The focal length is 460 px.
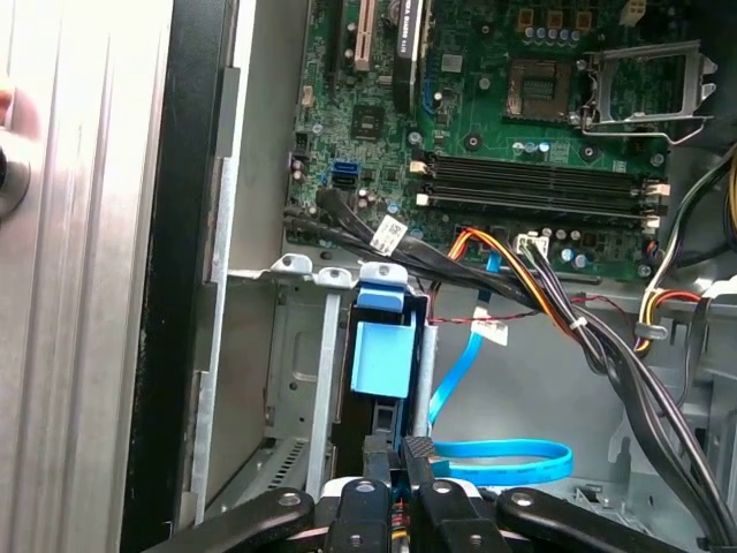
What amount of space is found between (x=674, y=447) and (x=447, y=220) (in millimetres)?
169

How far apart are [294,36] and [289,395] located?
24.1 cm

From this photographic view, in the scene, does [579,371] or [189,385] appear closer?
[189,385]

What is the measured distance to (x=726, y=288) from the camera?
0.23 metres

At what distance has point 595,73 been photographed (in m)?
0.29

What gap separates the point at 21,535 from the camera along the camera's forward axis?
0.35 meters

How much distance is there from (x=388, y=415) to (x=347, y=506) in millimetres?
72

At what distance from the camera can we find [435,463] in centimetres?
14.4

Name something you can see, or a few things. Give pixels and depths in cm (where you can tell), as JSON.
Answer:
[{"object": "disk", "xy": [380, 358], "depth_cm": 16.7}, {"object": "blue data cable", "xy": [507, 474]}]

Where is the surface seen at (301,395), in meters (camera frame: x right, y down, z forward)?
(-0.046, 0.082, 0.327)

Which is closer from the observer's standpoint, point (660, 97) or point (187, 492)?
point (187, 492)

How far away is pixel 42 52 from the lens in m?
0.35

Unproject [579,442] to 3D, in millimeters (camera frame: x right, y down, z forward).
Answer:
(150, 113, 317)

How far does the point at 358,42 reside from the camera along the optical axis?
11.51 inches

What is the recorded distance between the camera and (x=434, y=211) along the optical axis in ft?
0.99

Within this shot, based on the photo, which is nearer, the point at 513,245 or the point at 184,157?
the point at 184,157

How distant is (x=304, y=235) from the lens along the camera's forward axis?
11.96 inches

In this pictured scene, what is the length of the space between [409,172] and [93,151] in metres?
0.24
